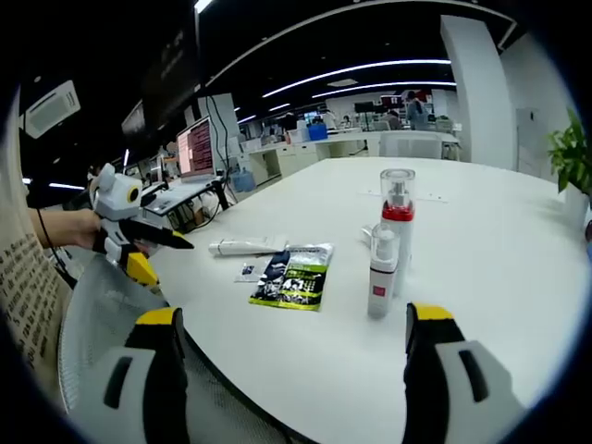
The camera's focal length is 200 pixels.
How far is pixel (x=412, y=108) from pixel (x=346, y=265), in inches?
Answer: 164.1 inches
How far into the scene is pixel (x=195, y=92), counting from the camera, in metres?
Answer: 0.413 metres
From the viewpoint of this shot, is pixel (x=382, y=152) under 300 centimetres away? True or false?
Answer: true
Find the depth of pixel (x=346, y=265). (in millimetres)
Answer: 317 millimetres
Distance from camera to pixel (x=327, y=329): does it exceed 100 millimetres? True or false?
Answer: true
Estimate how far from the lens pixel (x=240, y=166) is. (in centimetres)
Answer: 379.0 centimetres
